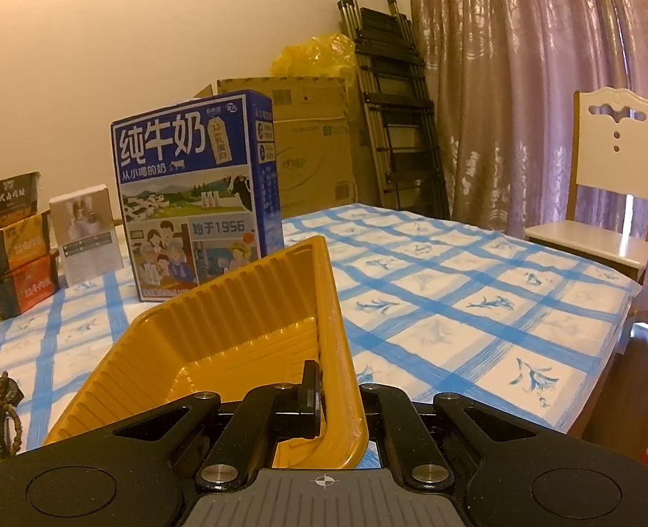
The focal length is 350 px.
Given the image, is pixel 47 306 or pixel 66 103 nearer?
pixel 47 306

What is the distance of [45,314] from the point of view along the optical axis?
485mm

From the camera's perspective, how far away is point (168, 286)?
1.621 ft

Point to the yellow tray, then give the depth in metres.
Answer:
[239,336], 0.312 metres

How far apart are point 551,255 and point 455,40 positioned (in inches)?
56.36

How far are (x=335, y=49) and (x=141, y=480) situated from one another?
1.48 metres

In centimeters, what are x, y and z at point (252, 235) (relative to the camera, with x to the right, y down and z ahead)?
(-9.0, -3.6, 45.1)

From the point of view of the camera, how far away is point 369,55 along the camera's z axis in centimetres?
147.5

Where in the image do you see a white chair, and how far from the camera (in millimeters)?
(611, 167), 955 millimeters

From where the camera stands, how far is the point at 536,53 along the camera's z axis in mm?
1142

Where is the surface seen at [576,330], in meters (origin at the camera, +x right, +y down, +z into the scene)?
(0.288, 0.072, 0.331)

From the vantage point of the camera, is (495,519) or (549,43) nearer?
(495,519)

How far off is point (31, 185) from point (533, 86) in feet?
5.64

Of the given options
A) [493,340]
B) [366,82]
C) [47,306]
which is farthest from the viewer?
[366,82]

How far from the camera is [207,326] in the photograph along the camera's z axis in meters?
0.31

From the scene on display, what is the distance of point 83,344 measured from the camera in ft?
1.26

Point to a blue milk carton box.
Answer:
(196, 192)

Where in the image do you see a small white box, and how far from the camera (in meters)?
[88,235], 0.615 meters

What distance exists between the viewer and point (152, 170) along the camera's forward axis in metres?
0.44

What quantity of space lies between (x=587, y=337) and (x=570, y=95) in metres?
1.28

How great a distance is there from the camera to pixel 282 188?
0.95 m
